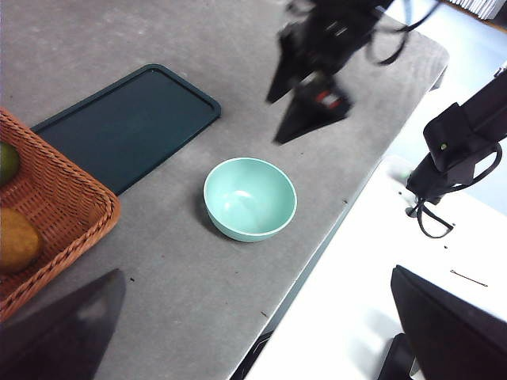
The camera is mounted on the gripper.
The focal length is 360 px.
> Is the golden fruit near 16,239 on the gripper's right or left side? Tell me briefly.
My answer: left.
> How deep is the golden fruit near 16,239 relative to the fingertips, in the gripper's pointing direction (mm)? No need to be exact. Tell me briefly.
I'd say 219 mm.
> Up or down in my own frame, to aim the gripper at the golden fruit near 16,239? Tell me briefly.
It's down.
